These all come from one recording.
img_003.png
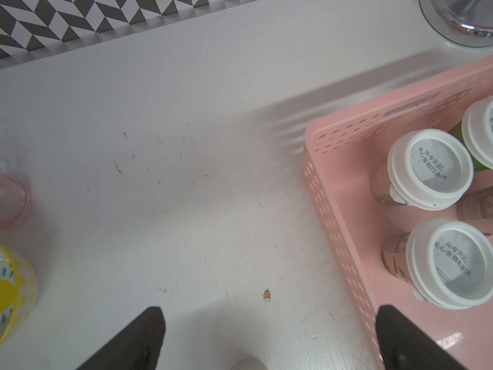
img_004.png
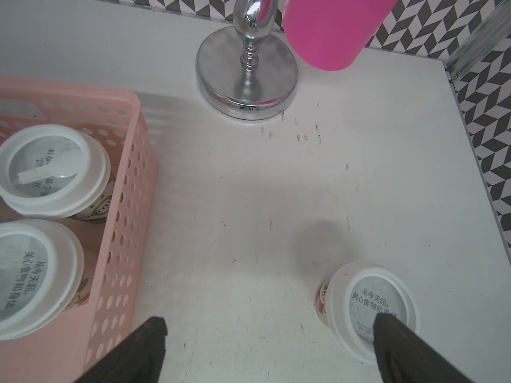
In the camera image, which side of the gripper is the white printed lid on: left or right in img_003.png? right
